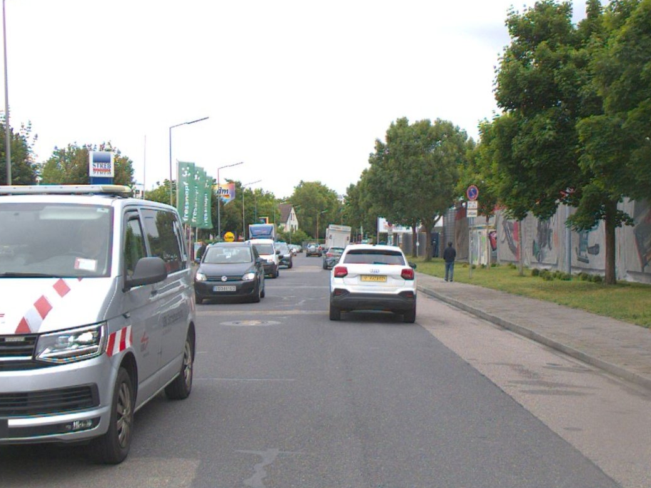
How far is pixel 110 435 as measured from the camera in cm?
718

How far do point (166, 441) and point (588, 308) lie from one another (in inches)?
651

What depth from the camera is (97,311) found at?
287 inches

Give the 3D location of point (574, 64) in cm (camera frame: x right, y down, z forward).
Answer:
(731, -503, 2971)

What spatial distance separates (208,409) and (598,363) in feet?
22.8

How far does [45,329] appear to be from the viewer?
6.87 m

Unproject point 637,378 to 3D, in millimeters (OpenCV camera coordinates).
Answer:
(3908, 1606, 12654)

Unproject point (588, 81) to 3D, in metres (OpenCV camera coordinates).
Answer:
(7.59, -4.47, 29.15)

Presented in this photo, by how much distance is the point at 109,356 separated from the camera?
7.03m

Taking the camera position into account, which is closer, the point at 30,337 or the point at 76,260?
the point at 30,337

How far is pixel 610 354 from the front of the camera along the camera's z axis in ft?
48.1

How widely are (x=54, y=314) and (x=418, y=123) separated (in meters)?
70.8

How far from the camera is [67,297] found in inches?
281

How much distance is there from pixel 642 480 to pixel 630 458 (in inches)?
26.8

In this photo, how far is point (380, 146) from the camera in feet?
251

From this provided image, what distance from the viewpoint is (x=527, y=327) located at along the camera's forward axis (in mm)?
19244

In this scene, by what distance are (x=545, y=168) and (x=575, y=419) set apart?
22.0m

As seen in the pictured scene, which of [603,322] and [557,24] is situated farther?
[557,24]

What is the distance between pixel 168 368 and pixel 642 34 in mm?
18278

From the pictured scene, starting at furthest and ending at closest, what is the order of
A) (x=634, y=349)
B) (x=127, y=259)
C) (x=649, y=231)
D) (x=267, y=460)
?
1. (x=649, y=231)
2. (x=634, y=349)
3. (x=127, y=259)
4. (x=267, y=460)

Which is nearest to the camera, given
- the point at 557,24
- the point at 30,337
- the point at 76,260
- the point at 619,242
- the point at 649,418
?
the point at 30,337

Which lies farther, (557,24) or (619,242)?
(619,242)

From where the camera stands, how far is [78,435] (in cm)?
701
